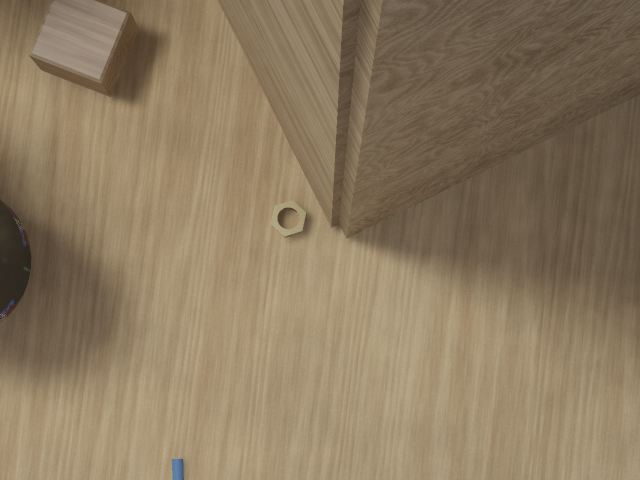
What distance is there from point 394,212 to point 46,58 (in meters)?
0.15

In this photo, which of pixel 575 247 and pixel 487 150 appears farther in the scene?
pixel 575 247

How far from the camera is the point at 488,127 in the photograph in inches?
19.79

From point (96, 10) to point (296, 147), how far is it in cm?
9.4

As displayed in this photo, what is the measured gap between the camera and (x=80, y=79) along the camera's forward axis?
2.055 ft

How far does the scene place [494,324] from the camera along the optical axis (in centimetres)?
63.5

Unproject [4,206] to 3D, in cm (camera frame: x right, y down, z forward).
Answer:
(-12.1, -1.3, 61.5)

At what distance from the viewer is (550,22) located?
14.26 inches

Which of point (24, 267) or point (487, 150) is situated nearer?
point (487, 150)

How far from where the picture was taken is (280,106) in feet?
1.91

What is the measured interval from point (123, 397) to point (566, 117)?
20.4cm

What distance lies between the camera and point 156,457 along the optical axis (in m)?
0.63

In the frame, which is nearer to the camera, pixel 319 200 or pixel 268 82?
pixel 268 82

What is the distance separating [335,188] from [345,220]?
2.76 inches

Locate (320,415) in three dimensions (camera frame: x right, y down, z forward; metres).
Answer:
(0.000, 0.069, 0.631)

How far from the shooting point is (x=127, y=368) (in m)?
0.63

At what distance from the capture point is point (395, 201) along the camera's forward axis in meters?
0.59
